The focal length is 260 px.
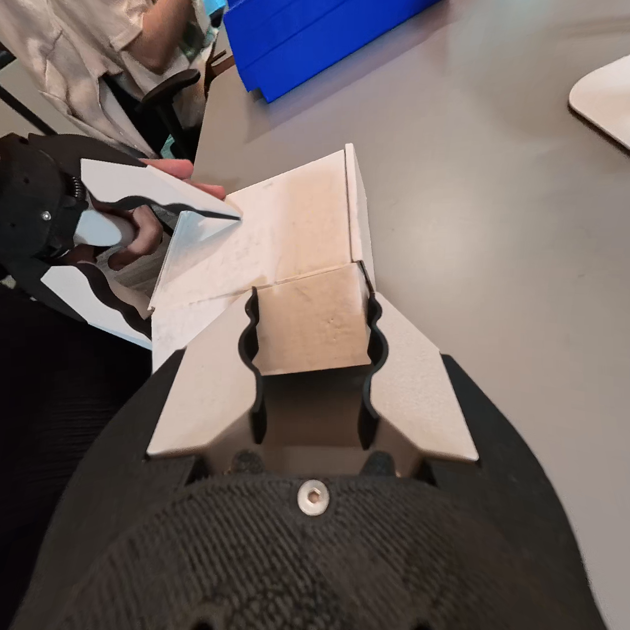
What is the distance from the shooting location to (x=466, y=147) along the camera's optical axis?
215 mm

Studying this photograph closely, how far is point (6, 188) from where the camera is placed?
16.6 centimetres

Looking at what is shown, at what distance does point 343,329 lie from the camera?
134 mm

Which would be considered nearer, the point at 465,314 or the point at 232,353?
the point at 232,353

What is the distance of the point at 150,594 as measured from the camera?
39 millimetres

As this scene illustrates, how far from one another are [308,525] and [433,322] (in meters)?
0.142

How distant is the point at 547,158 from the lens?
183 millimetres

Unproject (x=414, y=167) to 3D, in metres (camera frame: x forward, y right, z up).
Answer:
(0.227, 0.085, 0.126)

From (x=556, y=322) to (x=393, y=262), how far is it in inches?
3.85

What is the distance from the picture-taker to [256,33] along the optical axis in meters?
0.327

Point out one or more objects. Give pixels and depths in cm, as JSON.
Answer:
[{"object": "blue bin", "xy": [324, 41], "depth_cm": 34.7}, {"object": "grey table", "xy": [477, 238], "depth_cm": 17.7}, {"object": "light shirt", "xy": [85, 51], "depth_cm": 74.7}]

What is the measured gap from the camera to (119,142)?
863 mm

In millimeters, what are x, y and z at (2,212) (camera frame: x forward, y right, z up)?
(169, -200, 66)

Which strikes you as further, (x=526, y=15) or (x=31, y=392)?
(x=526, y=15)

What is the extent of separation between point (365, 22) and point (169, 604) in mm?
522

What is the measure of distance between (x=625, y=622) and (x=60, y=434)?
1.180ft

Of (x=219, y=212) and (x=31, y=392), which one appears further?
(x=31, y=392)

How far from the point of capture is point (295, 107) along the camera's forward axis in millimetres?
361
